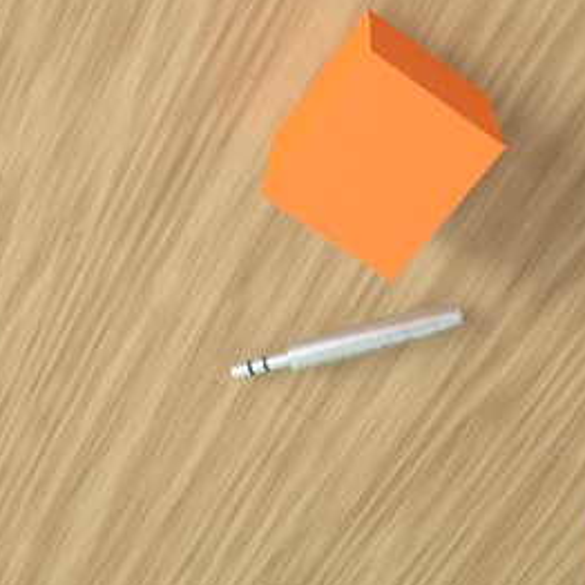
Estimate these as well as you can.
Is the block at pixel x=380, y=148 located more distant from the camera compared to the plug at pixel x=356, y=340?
nope
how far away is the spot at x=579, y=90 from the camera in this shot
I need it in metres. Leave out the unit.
0.239
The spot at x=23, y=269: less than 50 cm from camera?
yep
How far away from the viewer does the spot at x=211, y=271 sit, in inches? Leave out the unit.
10.3
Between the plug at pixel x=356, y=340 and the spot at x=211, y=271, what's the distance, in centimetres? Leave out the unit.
3.5
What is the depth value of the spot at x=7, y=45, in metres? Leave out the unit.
0.241
